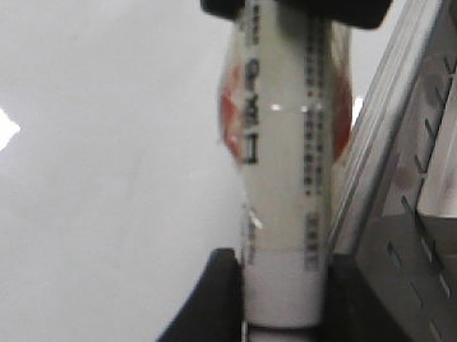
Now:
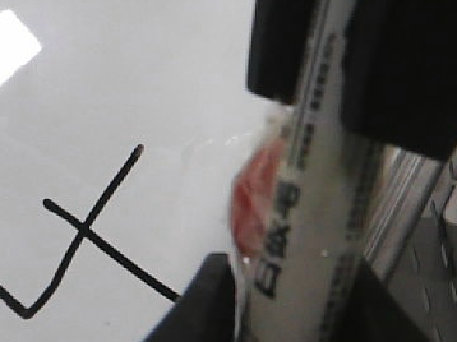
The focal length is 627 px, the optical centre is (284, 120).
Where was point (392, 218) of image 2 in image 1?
[346, 208]
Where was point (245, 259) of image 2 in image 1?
moved
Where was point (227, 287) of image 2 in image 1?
on the gripper
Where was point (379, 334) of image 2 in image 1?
on the gripper
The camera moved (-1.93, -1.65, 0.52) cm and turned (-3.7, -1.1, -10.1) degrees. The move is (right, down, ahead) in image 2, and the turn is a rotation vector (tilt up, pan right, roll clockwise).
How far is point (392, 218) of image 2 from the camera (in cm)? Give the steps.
Same point in image 1: (346, 208)
Lens distortion: small
Corrected for the turn = (346, 208) rotated by (3.7, 1.1, 10.1) degrees = (345, 178)
Shift in x = 345 - 392 = -47 px
Pixels from centre = 345 - 284 = 61 px
Depth = (focal length × move right - pixels from centre × move ahead) / shift = (627 × (-1.93) - 61 × 0.52) / (-47) = (-1210.11 - 31.72) / (-47) = -1241.83 / (-47) = 26.4 cm
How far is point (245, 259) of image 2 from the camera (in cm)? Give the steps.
Same point in image 1: it moved, so can't triangulate
Depth ≈ 10.3 cm
